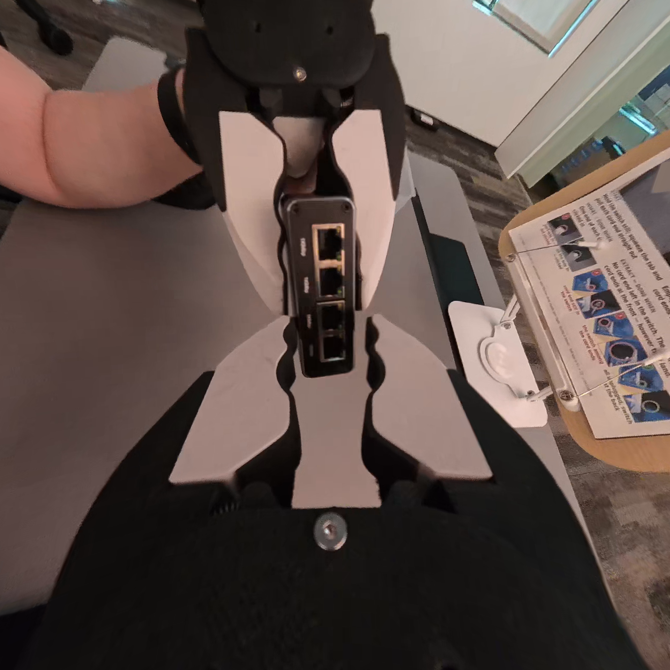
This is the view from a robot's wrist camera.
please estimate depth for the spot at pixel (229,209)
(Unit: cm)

12.4cm

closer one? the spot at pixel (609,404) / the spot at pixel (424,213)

the spot at pixel (609,404)

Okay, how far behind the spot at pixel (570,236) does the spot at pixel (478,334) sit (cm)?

15.4cm

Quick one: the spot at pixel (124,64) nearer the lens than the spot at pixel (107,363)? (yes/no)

no

